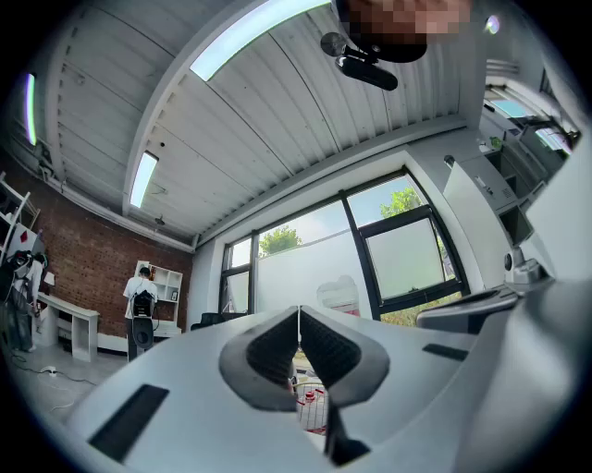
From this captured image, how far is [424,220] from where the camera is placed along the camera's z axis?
47.65 inches

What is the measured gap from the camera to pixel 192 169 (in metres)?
1.545

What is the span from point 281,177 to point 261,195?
45.4 centimetres

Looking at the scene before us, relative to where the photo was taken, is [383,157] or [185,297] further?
[185,297]

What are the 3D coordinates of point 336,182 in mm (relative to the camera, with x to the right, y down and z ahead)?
(501, -699, 1690)

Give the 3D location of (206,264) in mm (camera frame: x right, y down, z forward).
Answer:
(-1878, 585, 2576)

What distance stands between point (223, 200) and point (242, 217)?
17.36 inches

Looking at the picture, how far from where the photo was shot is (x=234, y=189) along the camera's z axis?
2001 millimetres

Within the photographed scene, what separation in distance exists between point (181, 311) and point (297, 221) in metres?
3.160

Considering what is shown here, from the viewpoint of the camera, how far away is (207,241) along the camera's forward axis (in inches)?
114.82

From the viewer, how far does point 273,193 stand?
199.0 cm

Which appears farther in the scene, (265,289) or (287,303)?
(265,289)

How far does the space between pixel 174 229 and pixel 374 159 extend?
13.537ft

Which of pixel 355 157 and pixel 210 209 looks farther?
pixel 210 209

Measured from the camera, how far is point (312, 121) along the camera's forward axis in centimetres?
125.2

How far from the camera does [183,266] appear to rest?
273.6cm

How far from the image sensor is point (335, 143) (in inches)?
59.17
